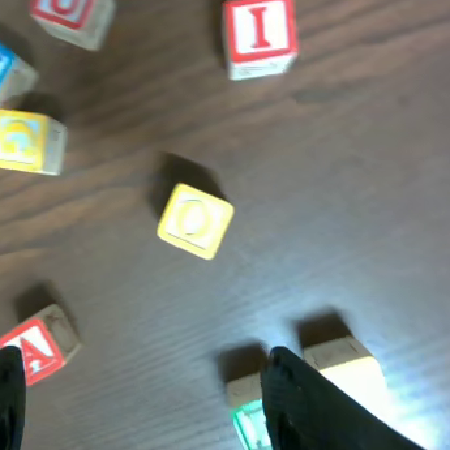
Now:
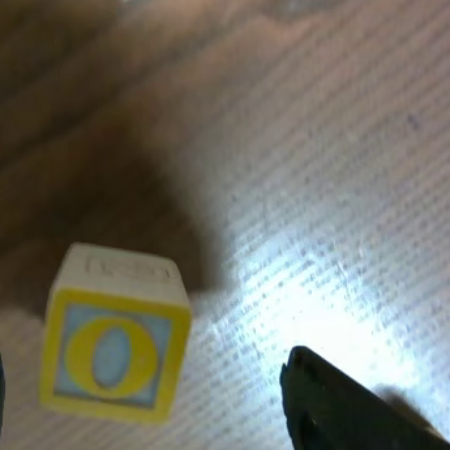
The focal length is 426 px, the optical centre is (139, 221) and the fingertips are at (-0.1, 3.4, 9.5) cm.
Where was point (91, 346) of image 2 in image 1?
[186, 213]
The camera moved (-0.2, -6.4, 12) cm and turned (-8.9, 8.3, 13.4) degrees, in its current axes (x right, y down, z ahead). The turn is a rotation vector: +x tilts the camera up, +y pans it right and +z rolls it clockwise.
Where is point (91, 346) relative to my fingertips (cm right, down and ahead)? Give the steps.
Match in image 1: (186, 213)
Lens distortion: small
Corrected for the turn = (186, 213) rotated by (8.9, -8.3, -13.4) degrees = (114, 143)
Shift in y = 143 − 346 = -203 px
Pixels from centre = 143 − 221 = -78 px
Depth = (focal length × move down − pixels from centre × move ahead) ÷ shift = (426 × (-6.4) − (-78) × 12) ÷ (-203) = (-2726.4 − (-936)) ÷ (-203) = -1790.4 ÷ (-203) = 8.8 cm
Right of the camera = (x − centre x) × depth ÷ focal length = (91 − 139) × 8.8 ÷ 426 = -1.0 cm
Down from the camera = (y − centre y) × depth ÷ focal length = (346 − 221) × 8.8 ÷ 426 = 2.6 cm
Offset = (right, down, depth) − fingertips = (-1.0, 2.6, 8.8) − (-0.1, 3.4, 9.5) = (-0.9, -0.8, -0.7) cm
If I closed now, would that point be between the fingertips? yes
